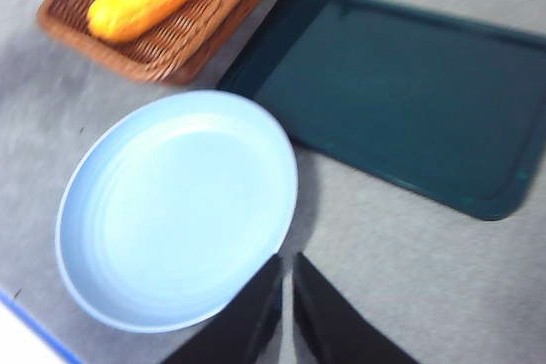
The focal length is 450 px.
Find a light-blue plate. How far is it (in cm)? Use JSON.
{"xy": [179, 202], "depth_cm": 37.4}
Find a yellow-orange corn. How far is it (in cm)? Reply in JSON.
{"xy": [132, 8], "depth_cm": 42.5}
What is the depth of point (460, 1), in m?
0.403
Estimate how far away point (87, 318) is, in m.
0.344
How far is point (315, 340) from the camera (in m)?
0.079
